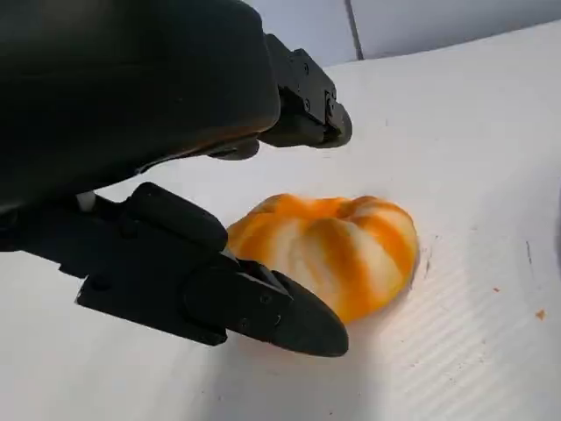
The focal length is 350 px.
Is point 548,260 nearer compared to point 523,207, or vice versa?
point 548,260

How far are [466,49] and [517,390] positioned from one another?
0.369 m

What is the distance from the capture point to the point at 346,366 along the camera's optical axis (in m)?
0.162

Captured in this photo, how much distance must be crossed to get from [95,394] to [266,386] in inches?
4.28

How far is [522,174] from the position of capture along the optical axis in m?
0.216

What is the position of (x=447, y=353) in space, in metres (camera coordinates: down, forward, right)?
(0.063, 0.151, 0.071)

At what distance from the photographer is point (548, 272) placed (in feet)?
0.532

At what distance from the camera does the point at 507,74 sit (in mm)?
315

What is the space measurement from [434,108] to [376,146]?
0.229 feet

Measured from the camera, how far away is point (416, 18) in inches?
15.46

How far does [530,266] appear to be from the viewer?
0.550 feet

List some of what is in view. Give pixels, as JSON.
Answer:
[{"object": "bread", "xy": [337, 250]}]

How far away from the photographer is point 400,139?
29.5 centimetres

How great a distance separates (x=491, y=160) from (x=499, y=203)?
0.047 metres

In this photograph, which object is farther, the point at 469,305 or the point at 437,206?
the point at 437,206

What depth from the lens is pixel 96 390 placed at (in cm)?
20.3

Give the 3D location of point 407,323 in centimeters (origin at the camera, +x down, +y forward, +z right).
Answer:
(5.5, 16.8, 6.0)

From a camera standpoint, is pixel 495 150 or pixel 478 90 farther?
pixel 478 90
